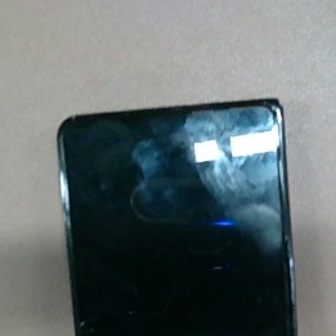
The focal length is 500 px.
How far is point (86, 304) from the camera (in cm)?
15.3
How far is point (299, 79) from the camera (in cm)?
16.4
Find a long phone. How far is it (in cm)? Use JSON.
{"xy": [179, 321], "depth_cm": 15.3}
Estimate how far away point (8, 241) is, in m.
0.172
